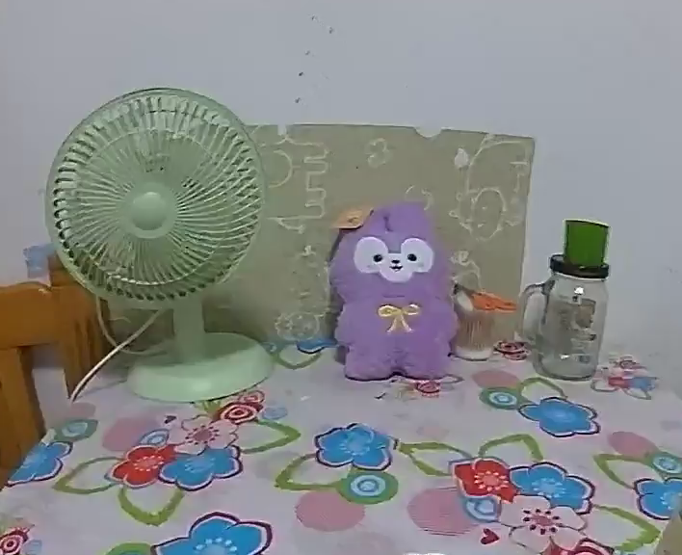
camera range to the spot at (433, 341): 66.1 centimeters.
camera range to the spot at (179, 381): 62.5 centimeters.
camera range to the spot at (619, 300): 79.1 centimeters.
camera range to the spot at (482, 54): 71.9 centimeters.
camera range to the spot at (447, 284): 70.8 centimeters.
